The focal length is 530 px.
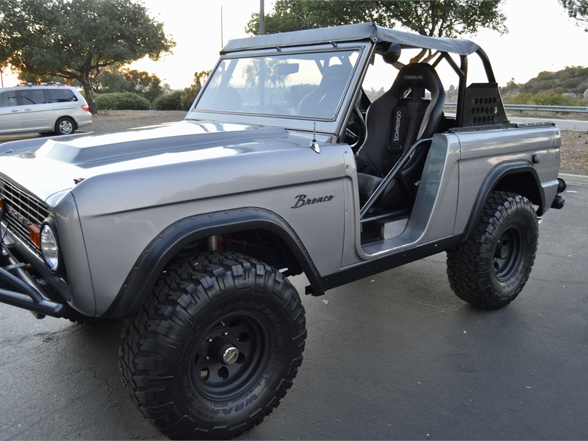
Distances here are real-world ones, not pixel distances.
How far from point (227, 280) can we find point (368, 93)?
2617 mm

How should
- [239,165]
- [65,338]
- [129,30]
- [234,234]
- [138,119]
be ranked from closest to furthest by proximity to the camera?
[239,165]
[234,234]
[65,338]
[138,119]
[129,30]

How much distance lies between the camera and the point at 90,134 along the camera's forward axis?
11.0ft

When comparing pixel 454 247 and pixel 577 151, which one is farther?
pixel 577 151

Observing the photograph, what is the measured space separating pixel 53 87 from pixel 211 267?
48.6 feet

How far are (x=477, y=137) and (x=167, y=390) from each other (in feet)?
8.68

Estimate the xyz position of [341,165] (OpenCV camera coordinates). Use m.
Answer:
(0.26, -0.30, 2.88)

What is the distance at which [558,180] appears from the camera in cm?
461

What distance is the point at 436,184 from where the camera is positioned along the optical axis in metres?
3.49

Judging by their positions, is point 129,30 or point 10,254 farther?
point 129,30

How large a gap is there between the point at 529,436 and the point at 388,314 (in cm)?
151

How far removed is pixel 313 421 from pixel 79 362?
1535 mm

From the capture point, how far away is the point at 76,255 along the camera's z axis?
2145mm

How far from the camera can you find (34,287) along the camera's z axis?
223cm

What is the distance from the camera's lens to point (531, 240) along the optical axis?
164 inches

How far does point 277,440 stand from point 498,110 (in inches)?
119

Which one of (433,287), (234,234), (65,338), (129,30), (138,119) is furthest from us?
(129,30)

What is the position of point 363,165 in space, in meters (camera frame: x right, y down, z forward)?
(0.55, -0.44, 4.22)

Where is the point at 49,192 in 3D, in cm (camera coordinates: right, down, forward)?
(-108, -12, 232)

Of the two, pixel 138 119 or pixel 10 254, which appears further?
pixel 138 119

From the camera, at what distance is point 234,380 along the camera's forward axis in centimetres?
269

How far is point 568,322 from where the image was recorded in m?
3.94

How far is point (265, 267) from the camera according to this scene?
2585 millimetres
